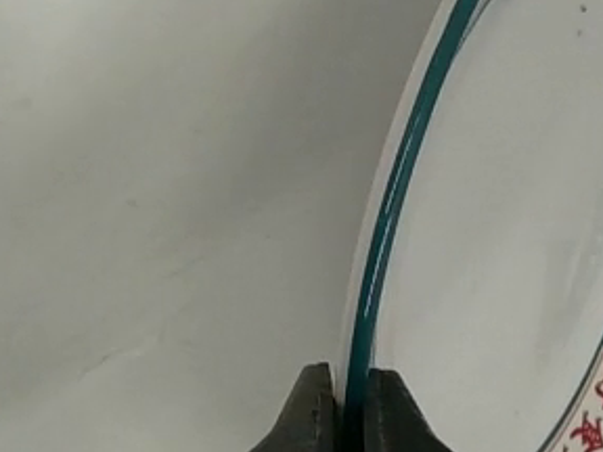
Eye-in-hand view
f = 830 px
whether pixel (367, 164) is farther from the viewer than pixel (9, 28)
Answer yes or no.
Yes.
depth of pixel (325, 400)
Around 123 mm.
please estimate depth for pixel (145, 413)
Around 204 mm.
